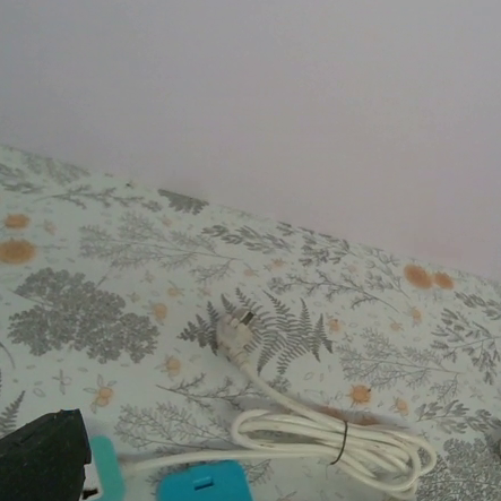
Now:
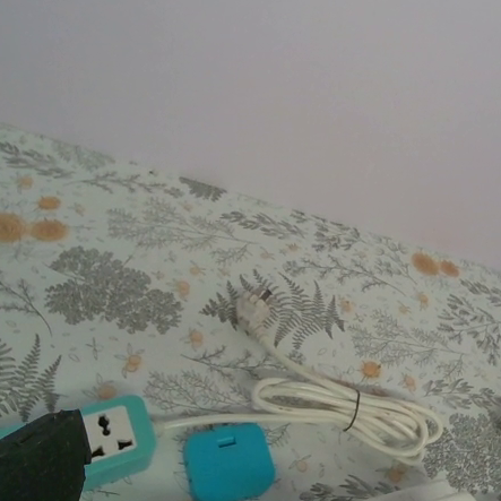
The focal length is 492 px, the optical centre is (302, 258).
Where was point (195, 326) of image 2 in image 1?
[172, 352]
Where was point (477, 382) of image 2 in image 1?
[473, 404]
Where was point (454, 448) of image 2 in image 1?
[448, 477]
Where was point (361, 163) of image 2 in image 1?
[349, 173]
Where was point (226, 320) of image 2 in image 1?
[206, 345]
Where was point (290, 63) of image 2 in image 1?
[271, 70]
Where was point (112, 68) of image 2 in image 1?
[82, 76]
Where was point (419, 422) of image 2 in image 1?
[410, 454]
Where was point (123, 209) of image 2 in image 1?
[97, 226]
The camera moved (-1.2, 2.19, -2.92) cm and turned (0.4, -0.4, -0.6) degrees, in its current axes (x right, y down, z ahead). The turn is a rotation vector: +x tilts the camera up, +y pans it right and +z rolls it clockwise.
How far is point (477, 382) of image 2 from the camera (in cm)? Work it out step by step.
In image 1: (473, 404)
Lens distortion: small
With the camera's turn undone = (473, 404) rotated by (-0.4, 0.4, 0.6) degrees = (476, 410)
Parallax in y = 410 - 382 = 28 px
Pixels from centre = 410 - 258 = 152 px
Depth = (focal length * move down - pixels from centre * move ahead) / parallax = (492 * 2.19 - 152 * (-2.92)) / 28 = (1077.48 - (-443.84)) / 28 = 1521.32 / 28 = 54.3 cm
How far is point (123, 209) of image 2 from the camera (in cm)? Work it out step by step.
In image 1: (97, 226)
Lens distortion: small
With the camera's turn undone = (97, 226) rotated by (-0.4, 0.4, 0.6) degrees = (101, 227)
Parallax in x = 101 - 123 = -22 px
Pixels from centre = 101 - 302 = -201 px
Depth = (focal length * move right - pixels from centre * move ahead) / parallax = (492 * (-1.2) - (-201) * (-2.92)) / (-22) = (-590.4 - 586.92) / (-22) = -1177.32 / (-22) = 53.5 cm
